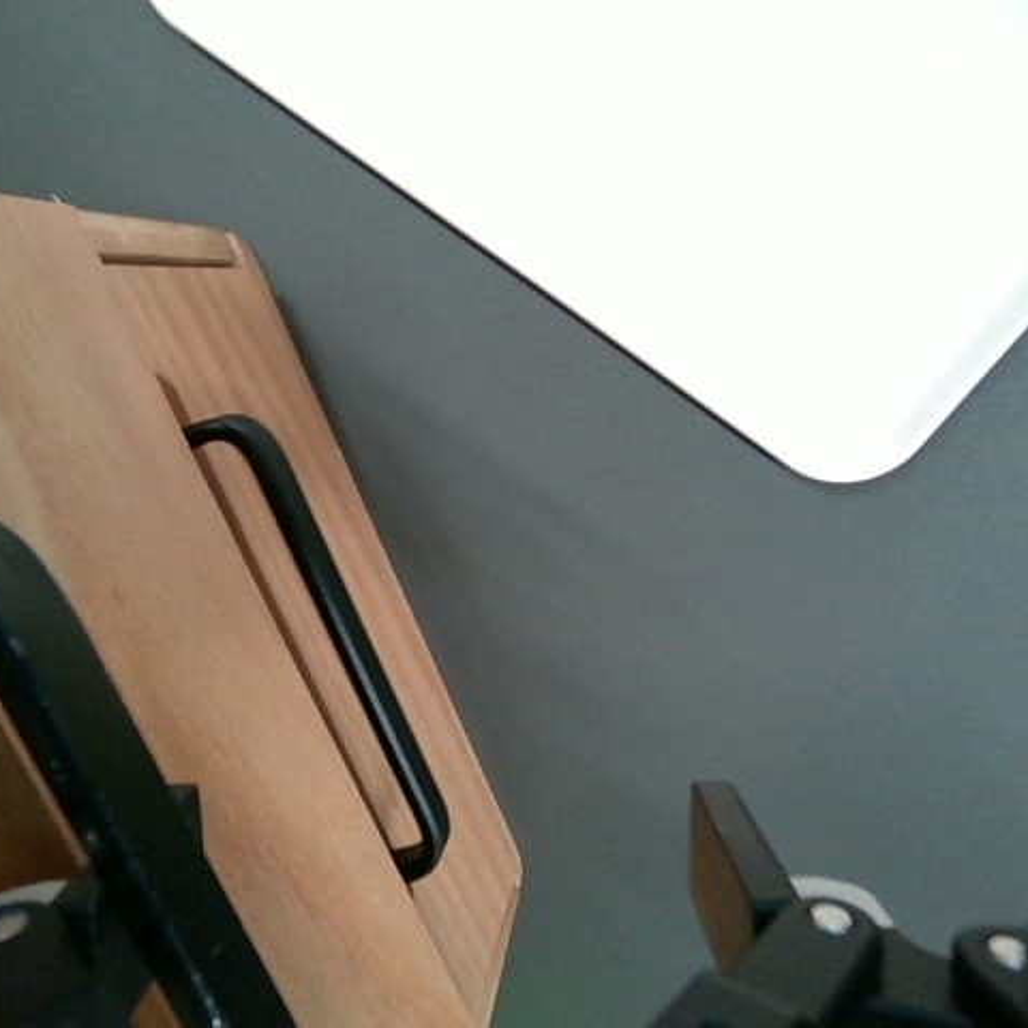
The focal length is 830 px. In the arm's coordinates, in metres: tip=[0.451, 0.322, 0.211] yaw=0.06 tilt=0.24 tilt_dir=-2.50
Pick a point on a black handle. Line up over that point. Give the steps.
Black handle: pixel (13, 615)
Going straight down, the gripper lands at: (574, 502)
Offset right in the picture ≈ -0.038 m
Offset up in the picture ≈ 0.054 m (measured in the arm's xy plane; from this camera angle, the point appears below the landing spot)
Picture right, in the arm's axes = (cos(yaw), sin(yaw)) = (cos(0.06), sin(0.06)) = (0.998, 0.060)
Picture up, in the arm's axes = (-sin(yaw), cos(yaw)) = (-0.060, 0.998)
Move = offset right × picture right + offset up × picture up = -0.038 × (0.998, 0.060) + 0.054 × (-0.060, 0.998) = (-0.041, 0.052) m
New position = tip + move = (0.451, 0.322) + (-0.041, 0.052) = (0.410, 0.374) m
Distance to move = √((-0.041)² + 0.052²) = 0.066 m
Lined up before the move (within 0.02 m)? 0.066 ≥ 0.02, so no
